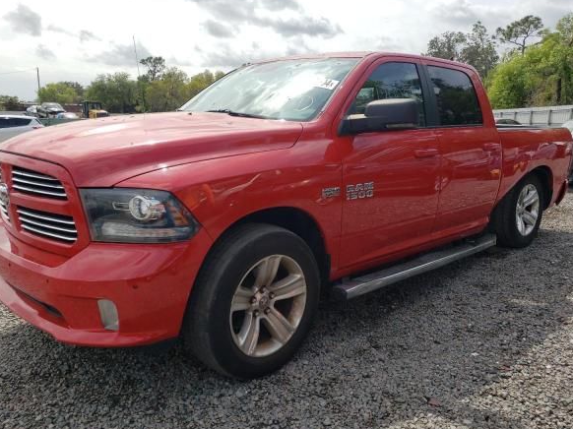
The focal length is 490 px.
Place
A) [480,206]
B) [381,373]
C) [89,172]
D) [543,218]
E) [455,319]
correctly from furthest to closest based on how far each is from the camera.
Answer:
[543,218]
[480,206]
[455,319]
[381,373]
[89,172]

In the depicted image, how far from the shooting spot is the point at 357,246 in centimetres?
324

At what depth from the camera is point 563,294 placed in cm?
407

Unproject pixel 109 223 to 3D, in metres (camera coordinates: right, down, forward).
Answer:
(-0.81, 0.04, 2.23)

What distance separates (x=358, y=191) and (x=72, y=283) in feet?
5.72

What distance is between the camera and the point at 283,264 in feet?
9.10

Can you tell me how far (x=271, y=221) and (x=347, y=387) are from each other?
3.33 feet

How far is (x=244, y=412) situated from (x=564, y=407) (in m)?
1.64

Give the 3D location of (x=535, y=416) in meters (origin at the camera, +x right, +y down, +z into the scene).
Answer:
(1.23, 1.00, 2.44)

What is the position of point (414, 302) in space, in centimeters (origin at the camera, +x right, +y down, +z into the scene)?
(101, 69, 388)

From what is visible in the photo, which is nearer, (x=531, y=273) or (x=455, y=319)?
(x=455, y=319)

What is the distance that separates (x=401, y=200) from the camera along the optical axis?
11.3 ft

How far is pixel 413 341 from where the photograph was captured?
3216mm

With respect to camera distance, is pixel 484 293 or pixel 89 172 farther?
pixel 484 293

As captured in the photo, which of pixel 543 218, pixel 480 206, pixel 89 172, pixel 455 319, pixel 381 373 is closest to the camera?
pixel 89 172

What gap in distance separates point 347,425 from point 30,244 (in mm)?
1840

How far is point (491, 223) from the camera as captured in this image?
5.12 m

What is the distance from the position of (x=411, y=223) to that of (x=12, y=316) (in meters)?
2.94

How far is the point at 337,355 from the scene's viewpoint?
3.01 metres

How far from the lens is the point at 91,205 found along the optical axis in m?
2.23

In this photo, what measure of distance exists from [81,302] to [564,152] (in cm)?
550

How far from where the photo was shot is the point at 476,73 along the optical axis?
15.5 ft

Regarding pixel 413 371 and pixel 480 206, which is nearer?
pixel 413 371
